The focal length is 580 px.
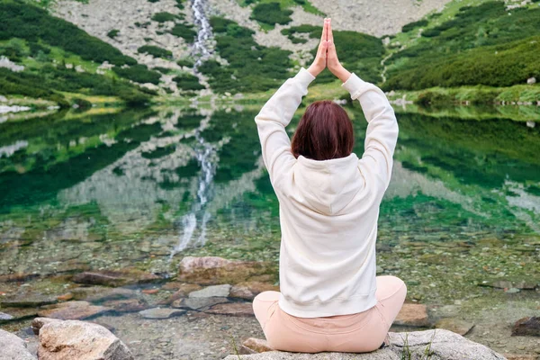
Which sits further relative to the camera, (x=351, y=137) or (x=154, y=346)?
(x=154, y=346)

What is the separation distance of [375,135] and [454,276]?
6.02 metres

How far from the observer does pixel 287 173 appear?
161 inches

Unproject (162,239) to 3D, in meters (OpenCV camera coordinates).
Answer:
(-2.35, 1.31, 12.76)

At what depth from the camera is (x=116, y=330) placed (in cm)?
772

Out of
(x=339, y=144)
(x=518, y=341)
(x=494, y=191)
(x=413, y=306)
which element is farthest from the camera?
(x=494, y=191)

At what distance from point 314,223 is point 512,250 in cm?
809

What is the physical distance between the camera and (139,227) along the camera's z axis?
14.0 m

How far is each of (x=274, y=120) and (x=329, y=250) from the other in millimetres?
1041

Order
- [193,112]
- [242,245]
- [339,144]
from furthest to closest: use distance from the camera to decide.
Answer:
1. [193,112]
2. [242,245]
3. [339,144]

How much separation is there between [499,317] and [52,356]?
5538mm

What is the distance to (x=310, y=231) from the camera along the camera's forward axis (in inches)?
160

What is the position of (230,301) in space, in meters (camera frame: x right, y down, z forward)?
(-0.59, 1.81, 8.73)

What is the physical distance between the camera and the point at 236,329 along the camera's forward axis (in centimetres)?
763

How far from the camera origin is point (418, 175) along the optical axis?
20109 mm

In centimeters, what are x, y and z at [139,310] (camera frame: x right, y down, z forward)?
(-188, 188, 846)

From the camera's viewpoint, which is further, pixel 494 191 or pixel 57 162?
pixel 57 162

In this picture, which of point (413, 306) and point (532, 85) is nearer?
point (413, 306)

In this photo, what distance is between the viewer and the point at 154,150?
30188mm

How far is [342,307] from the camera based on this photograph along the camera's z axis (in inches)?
162

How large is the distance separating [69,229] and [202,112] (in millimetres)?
56563

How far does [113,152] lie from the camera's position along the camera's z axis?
1179 inches

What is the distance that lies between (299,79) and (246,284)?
5.77m
